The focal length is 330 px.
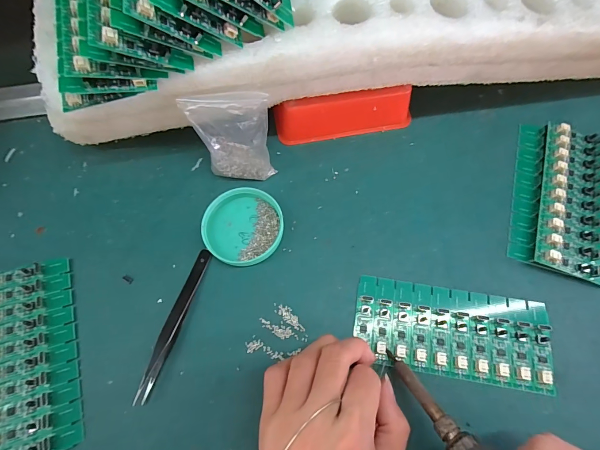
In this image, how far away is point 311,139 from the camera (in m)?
0.31

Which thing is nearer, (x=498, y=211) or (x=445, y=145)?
(x=498, y=211)

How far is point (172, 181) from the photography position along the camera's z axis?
304 millimetres

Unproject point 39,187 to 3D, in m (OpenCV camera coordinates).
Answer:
(-0.247, -0.036, 0.309)

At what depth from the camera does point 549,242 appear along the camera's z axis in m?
0.25

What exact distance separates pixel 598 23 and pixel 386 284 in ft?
0.81

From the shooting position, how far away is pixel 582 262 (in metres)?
0.25

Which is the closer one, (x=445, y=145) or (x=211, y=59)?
(x=211, y=59)

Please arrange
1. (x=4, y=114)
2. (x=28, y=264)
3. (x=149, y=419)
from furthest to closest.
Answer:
(x=4, y=114) → (x=28, y=264) → (x=149, y=419)

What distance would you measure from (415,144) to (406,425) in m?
0.23

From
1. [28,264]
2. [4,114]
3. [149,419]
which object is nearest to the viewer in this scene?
[149,419]

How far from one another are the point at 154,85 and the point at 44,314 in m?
0.19

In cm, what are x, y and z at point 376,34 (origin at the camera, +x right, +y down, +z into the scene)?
(5.3, -13.2, 22.6)

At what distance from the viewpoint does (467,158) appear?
0.30 metres

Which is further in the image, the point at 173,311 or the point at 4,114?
the point at 4,114

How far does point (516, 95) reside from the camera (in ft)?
1.07

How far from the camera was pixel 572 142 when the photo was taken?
29.2 cm

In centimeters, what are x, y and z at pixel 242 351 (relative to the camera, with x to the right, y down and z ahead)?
(-4.3, 9.4, 24.3)

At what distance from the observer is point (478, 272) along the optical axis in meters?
0.26

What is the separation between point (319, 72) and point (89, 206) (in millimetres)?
233

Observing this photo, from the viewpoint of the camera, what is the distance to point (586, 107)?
1.042 ft

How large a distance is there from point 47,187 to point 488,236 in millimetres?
399

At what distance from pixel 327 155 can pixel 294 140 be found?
0.116 ft
